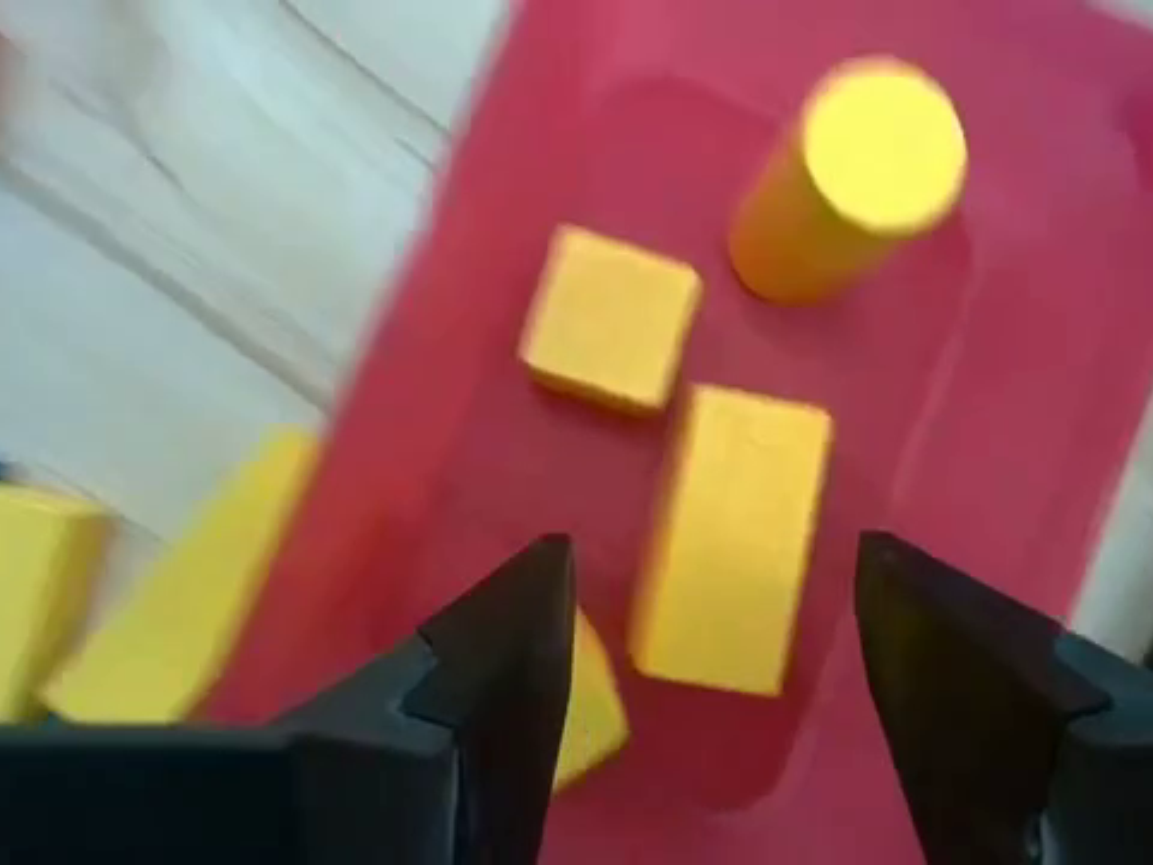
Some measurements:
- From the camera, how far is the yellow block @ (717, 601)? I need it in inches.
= 6.0
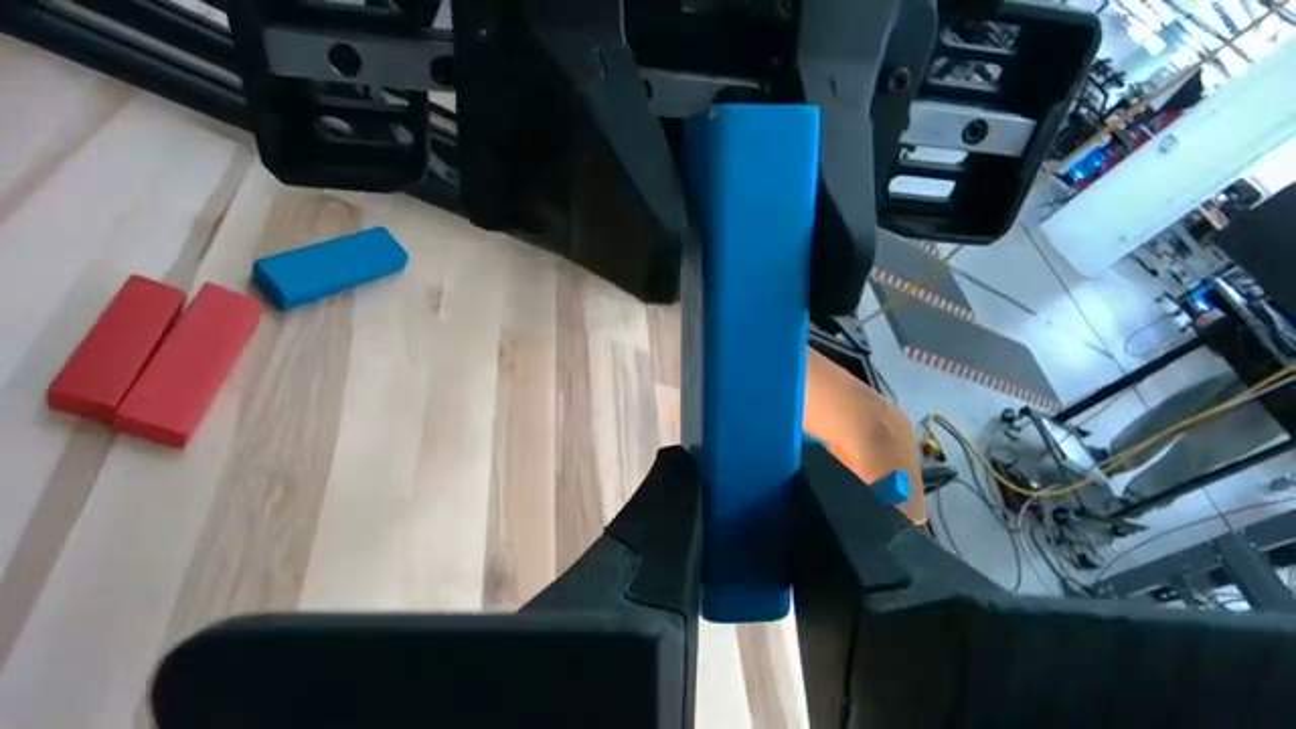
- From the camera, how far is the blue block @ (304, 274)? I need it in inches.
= 15.2
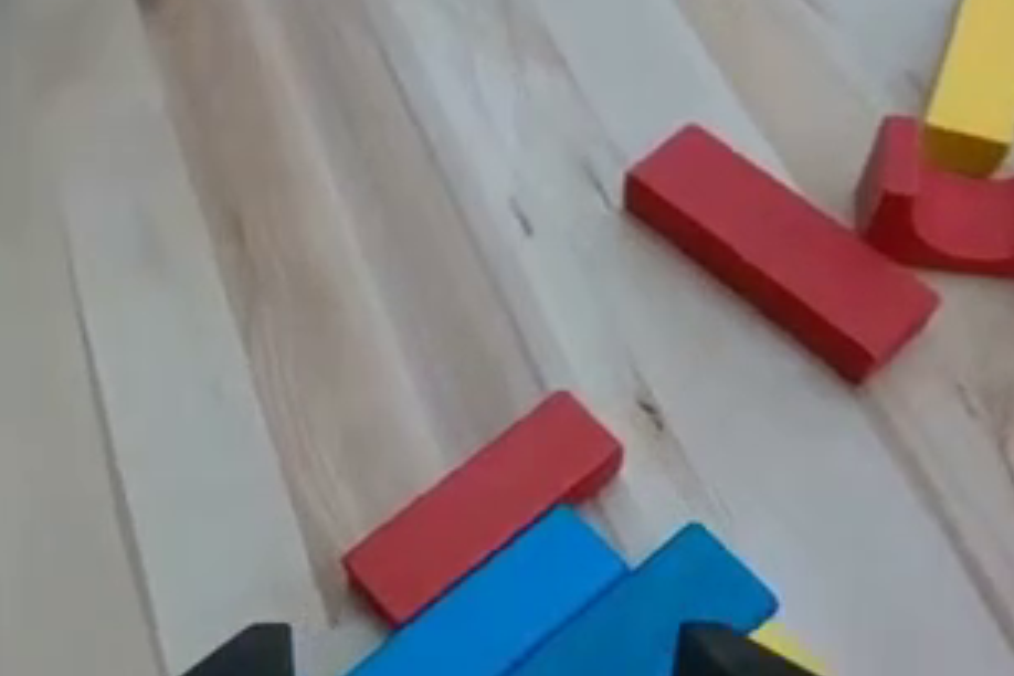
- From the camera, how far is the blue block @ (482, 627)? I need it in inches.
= 10.3
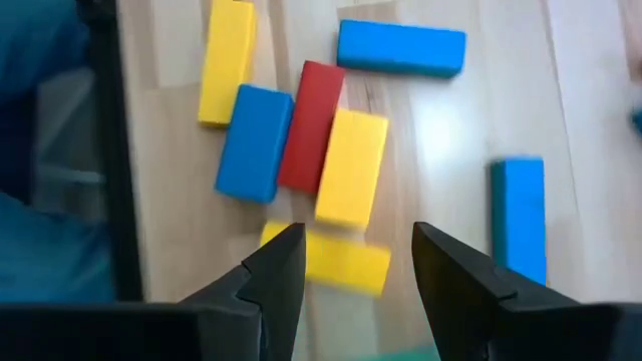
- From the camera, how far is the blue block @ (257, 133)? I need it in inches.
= 6.9
